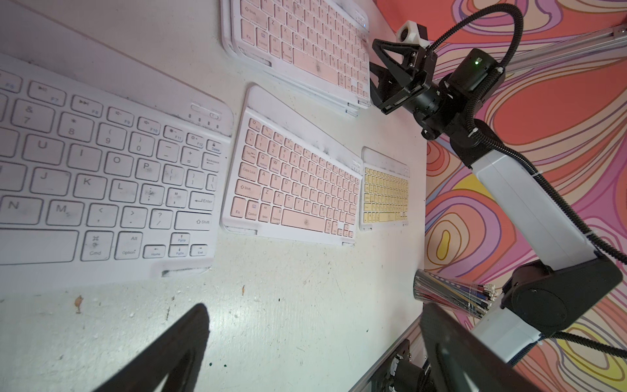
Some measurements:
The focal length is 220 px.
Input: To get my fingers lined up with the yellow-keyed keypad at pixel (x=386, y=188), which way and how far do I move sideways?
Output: 162 mm to the right
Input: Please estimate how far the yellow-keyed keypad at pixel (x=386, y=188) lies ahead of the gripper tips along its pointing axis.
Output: 377 mm
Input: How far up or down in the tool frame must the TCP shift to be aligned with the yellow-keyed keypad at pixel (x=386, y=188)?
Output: 125 mm down
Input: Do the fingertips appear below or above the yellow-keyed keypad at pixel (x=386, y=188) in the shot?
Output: below
